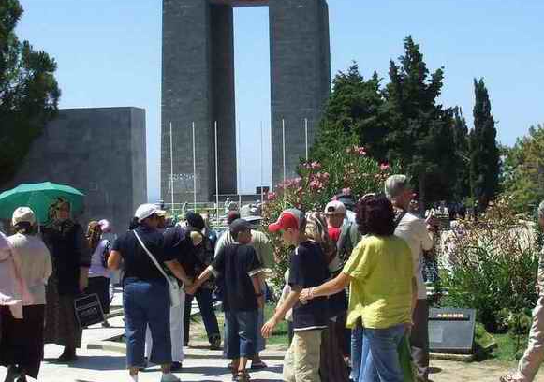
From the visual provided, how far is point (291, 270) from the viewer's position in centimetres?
703

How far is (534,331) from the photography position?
7.96m

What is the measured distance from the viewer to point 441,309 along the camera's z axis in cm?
1044

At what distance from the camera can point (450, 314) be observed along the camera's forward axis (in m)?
10.2

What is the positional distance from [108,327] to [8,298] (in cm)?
580

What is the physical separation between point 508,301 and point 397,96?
4316 cm

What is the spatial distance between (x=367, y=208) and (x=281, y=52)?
51504 mm

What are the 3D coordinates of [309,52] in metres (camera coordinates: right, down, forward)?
(2.15, -7.92, 57.14)

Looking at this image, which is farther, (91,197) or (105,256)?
(91,197)

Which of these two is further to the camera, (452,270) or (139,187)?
(139,187)

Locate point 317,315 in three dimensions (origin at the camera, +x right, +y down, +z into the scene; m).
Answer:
(0.32, 0.88, 6.97)

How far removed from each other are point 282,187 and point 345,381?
8439mm

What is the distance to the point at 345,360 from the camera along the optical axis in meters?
7.59

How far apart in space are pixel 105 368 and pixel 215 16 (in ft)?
179

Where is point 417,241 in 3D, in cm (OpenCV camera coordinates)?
(110, 38, 754)

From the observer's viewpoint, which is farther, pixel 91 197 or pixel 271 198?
pixel 91 197

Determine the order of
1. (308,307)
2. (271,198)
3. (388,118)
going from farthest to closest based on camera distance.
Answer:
1. (388,118)
2. (271,198)
3. (308,307)

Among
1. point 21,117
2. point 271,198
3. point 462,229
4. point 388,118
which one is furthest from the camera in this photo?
point 388,118

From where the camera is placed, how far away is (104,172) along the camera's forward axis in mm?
22631

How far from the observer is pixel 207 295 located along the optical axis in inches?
446

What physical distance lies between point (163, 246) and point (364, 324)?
10.3ft

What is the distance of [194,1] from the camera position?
59.0 m

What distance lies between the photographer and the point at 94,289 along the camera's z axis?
14.0 metres
